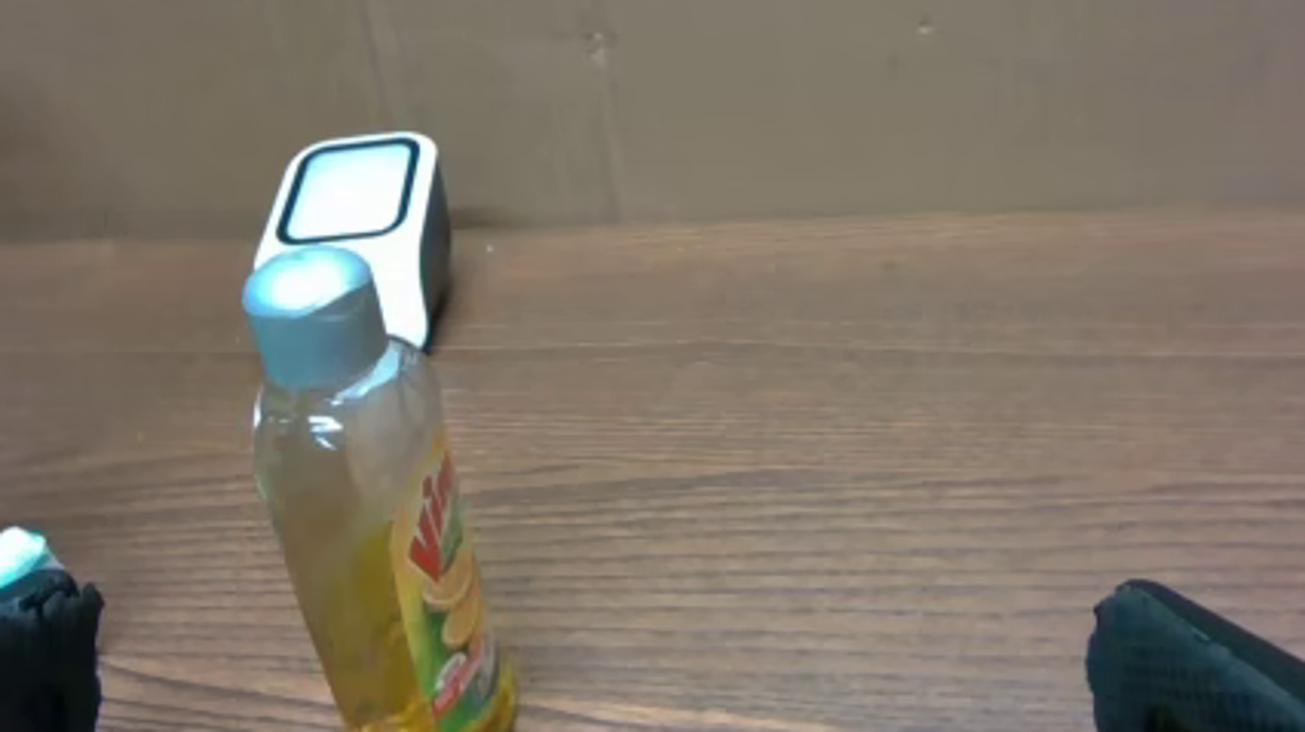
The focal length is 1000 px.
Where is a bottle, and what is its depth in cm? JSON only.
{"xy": [353, 454], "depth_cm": 24.1}
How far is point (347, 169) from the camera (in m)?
0.558
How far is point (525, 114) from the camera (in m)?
0.641
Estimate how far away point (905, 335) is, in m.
0.486
